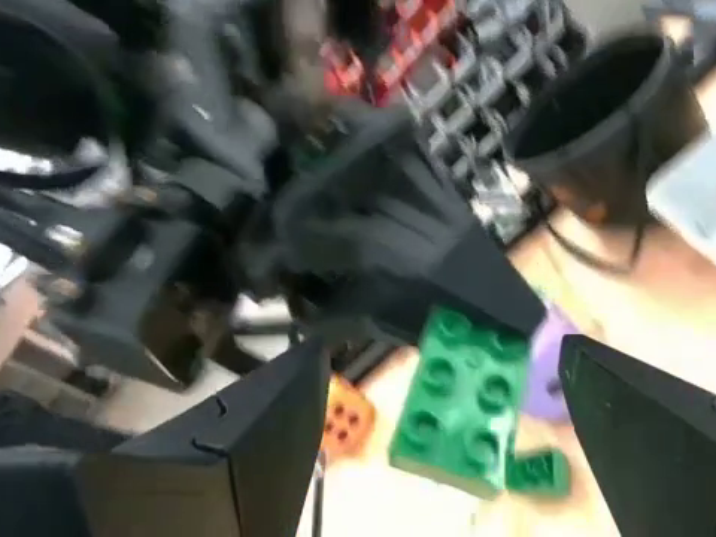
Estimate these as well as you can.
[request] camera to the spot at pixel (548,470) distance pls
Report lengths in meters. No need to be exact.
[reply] Roughly 0.37 meters
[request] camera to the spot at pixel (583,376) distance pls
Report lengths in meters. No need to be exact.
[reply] Roughly 0.09 meters
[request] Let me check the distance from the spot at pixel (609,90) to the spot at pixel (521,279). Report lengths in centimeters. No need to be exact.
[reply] Roughly 46 centimeters
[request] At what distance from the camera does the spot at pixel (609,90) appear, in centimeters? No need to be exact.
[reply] Roughly 49 centimeters
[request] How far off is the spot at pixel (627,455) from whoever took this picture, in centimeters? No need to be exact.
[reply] Roughly 8 centimeters
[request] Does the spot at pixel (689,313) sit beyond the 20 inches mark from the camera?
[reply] No
